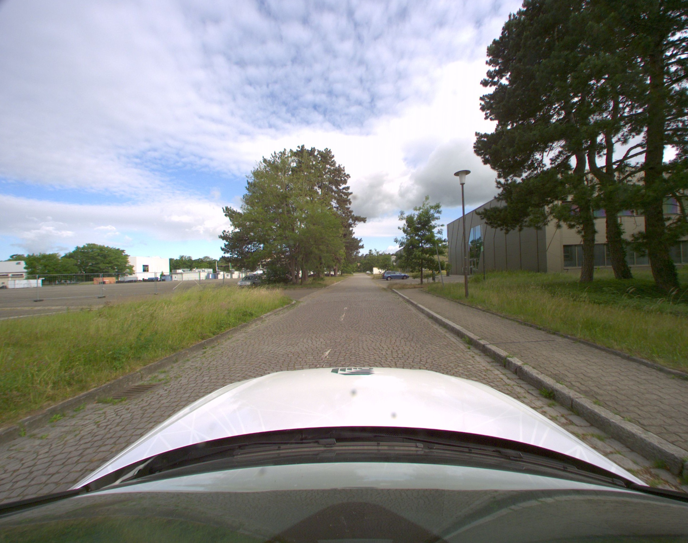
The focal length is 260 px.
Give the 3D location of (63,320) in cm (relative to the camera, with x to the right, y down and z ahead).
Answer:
(-809, 142, 729)

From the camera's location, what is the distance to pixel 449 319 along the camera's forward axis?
7.43 metres

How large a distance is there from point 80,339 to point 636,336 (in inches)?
409

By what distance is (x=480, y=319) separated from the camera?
23.7 ft

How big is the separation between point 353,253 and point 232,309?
1997 inches

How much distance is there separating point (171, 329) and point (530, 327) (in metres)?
8.26

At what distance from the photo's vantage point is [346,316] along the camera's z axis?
8849mm

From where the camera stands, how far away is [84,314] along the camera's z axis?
8137 millimetres

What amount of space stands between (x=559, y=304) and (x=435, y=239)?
16649 millimetres

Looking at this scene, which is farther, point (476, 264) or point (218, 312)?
point (476, 264)

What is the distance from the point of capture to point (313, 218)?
3024 centimetres

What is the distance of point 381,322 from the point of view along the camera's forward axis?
24.8 feet

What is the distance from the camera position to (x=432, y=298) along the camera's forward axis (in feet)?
42.3

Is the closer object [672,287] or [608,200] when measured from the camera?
[608,200]

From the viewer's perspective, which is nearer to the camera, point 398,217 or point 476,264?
point 398,217

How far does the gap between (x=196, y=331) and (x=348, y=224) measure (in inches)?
1285

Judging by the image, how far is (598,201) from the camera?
884 cm

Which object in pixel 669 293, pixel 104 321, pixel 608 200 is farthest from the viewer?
pixel 669 293

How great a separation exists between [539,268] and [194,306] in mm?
29015

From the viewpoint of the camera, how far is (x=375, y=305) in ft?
38.9

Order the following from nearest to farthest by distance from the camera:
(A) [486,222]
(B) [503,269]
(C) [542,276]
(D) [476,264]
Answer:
1. (A) [486,222]
2. (C) [542,276]
3. (B) [503,269]
4. (D) [476,264]

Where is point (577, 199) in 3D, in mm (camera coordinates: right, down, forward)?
(8224, -2515, 9266)

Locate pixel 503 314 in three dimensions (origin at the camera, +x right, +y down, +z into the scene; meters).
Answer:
(4.41, 1.24, 7.33)
